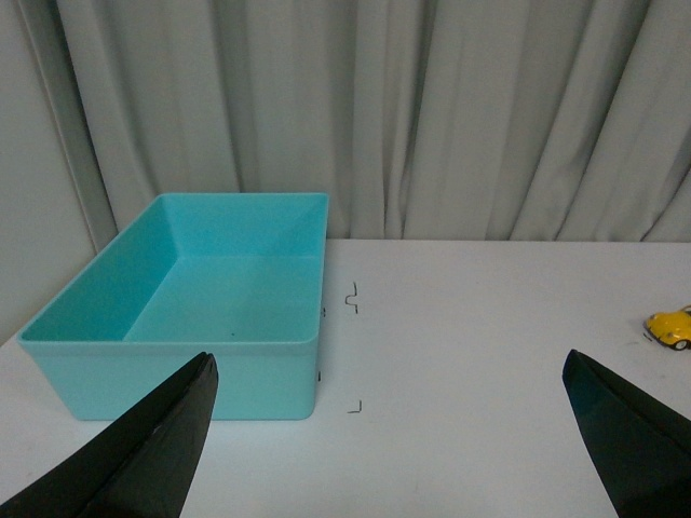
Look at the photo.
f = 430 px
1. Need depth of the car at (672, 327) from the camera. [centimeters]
The car at (672, 327) sits about 47.0 centimetres away.
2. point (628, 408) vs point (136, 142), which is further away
point (136, 142)
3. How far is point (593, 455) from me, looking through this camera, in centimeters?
It's about 9.1 centimetres away.
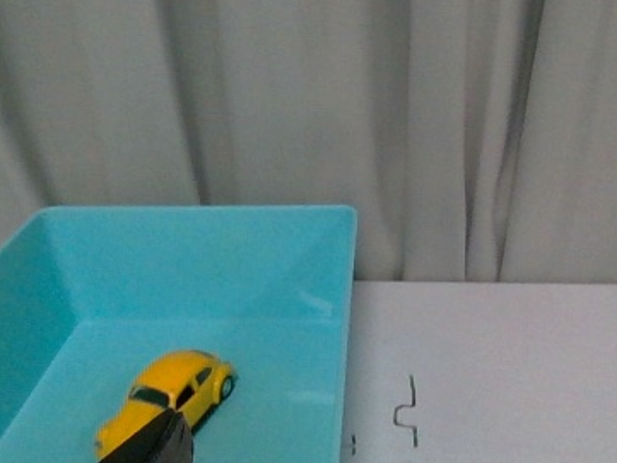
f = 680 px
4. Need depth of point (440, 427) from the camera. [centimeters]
Point (440, 427) sits about 43.3 centimetres away.
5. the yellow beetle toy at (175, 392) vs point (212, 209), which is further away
point (212, 209)
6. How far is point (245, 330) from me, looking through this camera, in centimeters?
It's about 53.9 centimetres away.
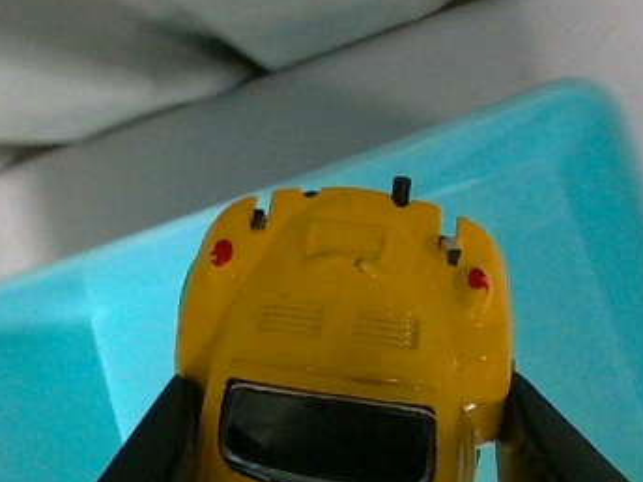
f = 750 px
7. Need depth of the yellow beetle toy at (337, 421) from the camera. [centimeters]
The yellow beetle toy at (337, 421) sits about 8.5 centimetres away.
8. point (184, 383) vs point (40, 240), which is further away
point (40, 240)
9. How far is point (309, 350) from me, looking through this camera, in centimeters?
It's about 8.6 centimetres away.
